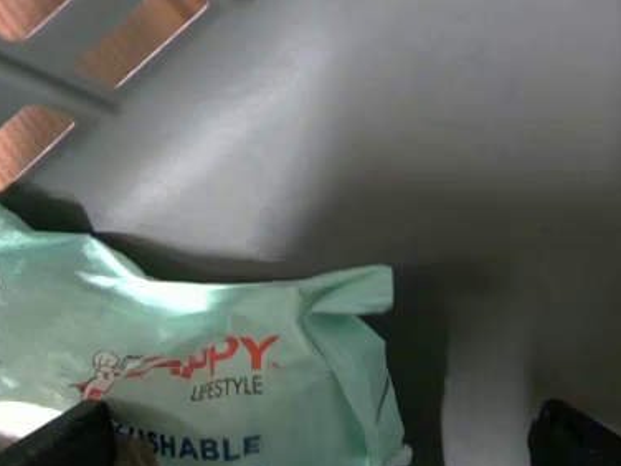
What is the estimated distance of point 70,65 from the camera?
9.5 centimetres

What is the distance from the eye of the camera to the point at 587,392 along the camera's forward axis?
102mm

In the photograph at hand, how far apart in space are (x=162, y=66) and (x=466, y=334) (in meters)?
0.081

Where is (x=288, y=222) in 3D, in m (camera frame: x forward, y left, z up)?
(0.117, 0.005, 0.002)

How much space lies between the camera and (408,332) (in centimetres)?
11.0

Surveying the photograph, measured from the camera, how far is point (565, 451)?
0.081 m

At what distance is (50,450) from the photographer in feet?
0.247

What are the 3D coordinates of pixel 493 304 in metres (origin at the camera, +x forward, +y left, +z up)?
(0.106, -0.036, -0.014)

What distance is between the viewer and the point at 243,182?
0.118 m

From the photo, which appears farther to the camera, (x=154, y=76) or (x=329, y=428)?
(x=154, y=76)

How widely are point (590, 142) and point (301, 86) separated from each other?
5.8 cm

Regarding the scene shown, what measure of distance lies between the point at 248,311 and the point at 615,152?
7.4cm

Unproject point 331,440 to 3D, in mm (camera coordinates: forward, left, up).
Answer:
(88, -3, -34)

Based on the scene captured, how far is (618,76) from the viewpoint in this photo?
0.099 meters

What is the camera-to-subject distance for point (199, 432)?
88 mm

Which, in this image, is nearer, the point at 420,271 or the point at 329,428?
the point at 329,428

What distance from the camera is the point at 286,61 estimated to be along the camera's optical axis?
112 millimetres

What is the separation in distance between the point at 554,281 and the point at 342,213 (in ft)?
0.144

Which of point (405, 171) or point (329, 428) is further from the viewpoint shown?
point (405, 171)

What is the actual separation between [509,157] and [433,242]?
0.072 feet
